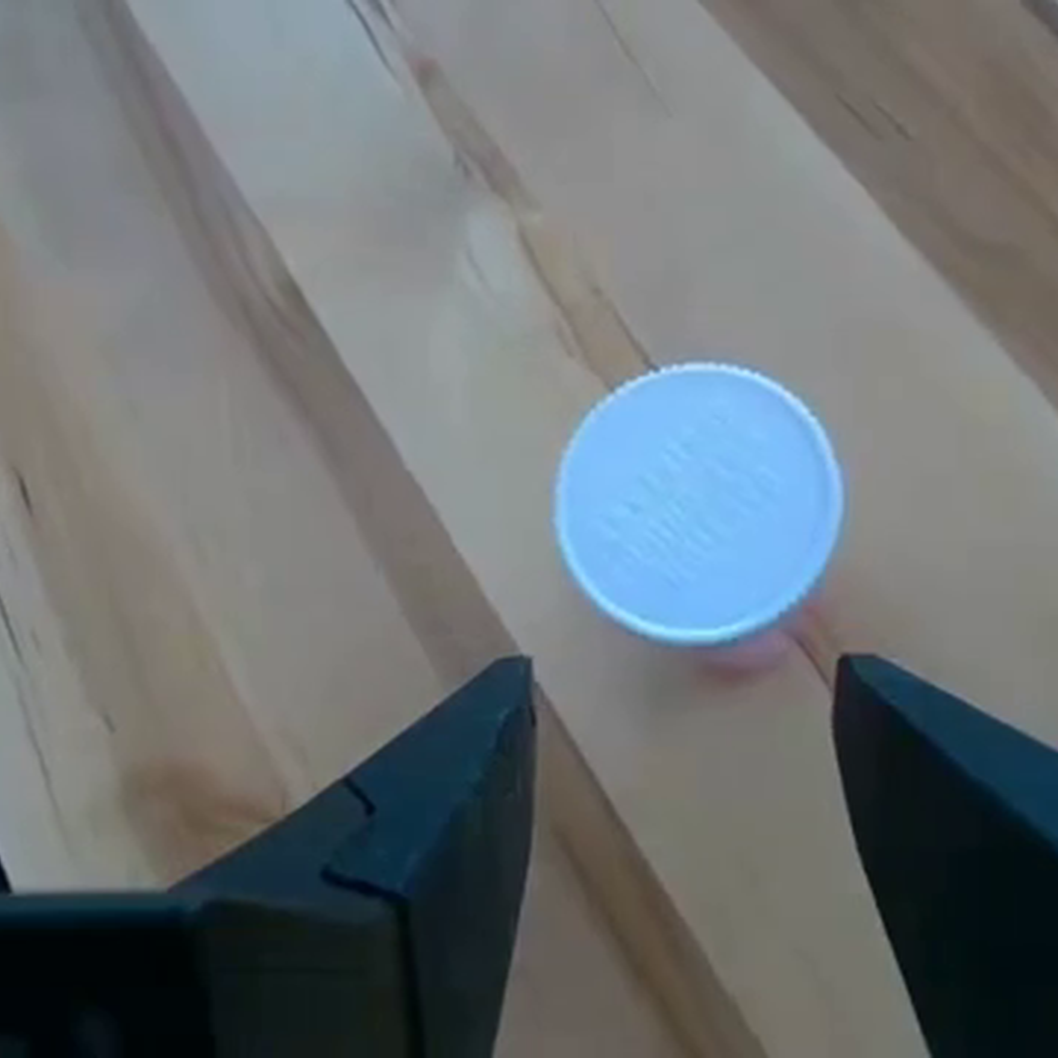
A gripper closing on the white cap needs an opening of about 2.7 cm.
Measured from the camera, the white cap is 9.1 cm away.
